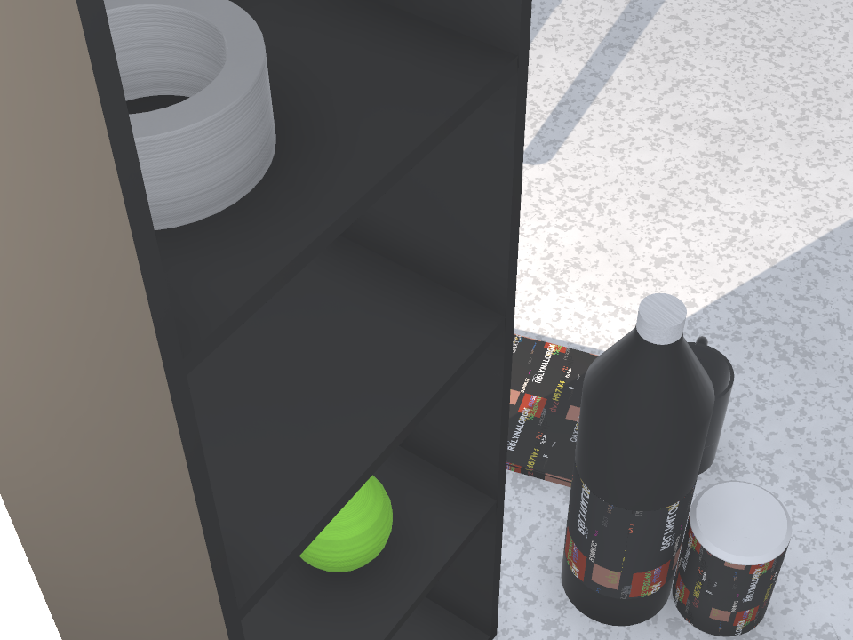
Guess how far the can at <730, 557> is from the lens. In cm, please. Digits only.

93.7

Is it the bottle at <635, 468> or the spot at <614, 118> that's farther from the camera?

spot at <614, 118>

how far away is the spot at <515, 263> from the camera in this shot
In cm, please. Digits only.

72.3

Depth to the spot at <532, 89>, please. In cm, please. Digits only.

149.2

farther from camera: the spot at <446, 292> than the spot at <657, 605>? Write 1 for yes and 0 for no.

0

